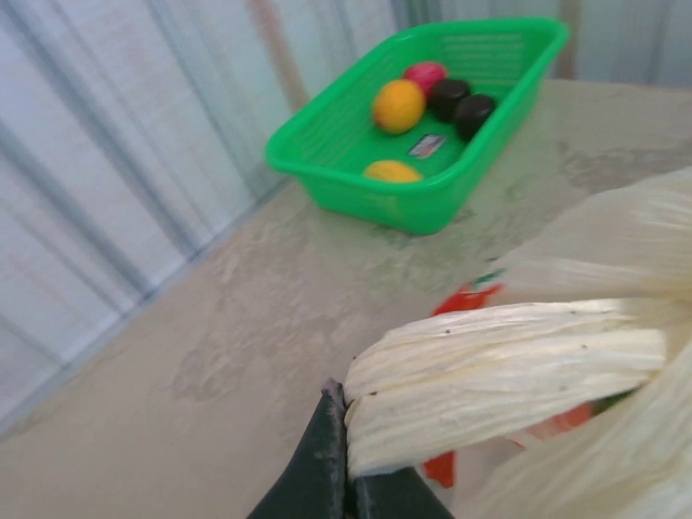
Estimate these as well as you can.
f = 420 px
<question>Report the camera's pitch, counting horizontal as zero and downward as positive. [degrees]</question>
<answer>43</answer>
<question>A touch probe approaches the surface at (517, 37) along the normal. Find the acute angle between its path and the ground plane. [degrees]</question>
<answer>9</answer>
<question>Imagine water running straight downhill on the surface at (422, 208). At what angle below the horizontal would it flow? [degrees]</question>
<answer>70</answer>
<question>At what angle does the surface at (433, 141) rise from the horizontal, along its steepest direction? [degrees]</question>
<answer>2</answer>
